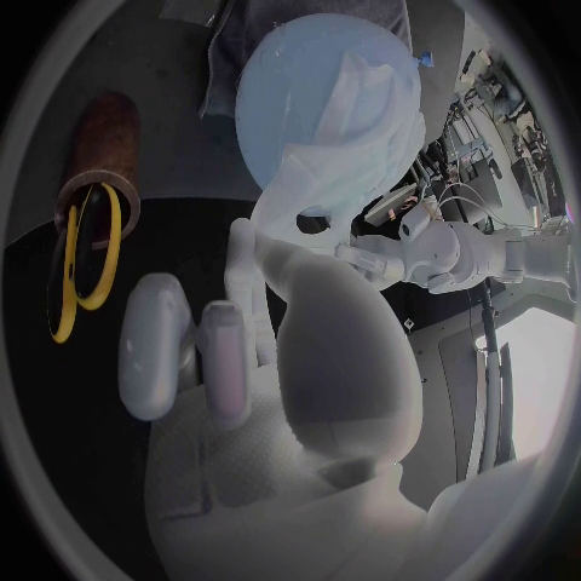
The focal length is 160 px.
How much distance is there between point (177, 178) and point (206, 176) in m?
0.05

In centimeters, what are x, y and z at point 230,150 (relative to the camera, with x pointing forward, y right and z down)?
(22.2, -9.1, -18.3)

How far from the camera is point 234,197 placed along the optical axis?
33.1cm

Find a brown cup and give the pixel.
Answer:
[102, 150]

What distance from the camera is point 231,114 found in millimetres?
166

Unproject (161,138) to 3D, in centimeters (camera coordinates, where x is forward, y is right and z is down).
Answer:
(14.0, -16.3, -15.9)

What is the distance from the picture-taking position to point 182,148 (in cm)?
17.1

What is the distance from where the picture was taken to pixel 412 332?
7.583 feet

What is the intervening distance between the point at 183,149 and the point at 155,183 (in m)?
0.07

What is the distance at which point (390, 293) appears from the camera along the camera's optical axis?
99.10 inches

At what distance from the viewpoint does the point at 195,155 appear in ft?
0.64

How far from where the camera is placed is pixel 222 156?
22.4 cm

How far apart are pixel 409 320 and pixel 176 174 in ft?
10.50

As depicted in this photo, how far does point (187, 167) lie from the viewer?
8.00 inches
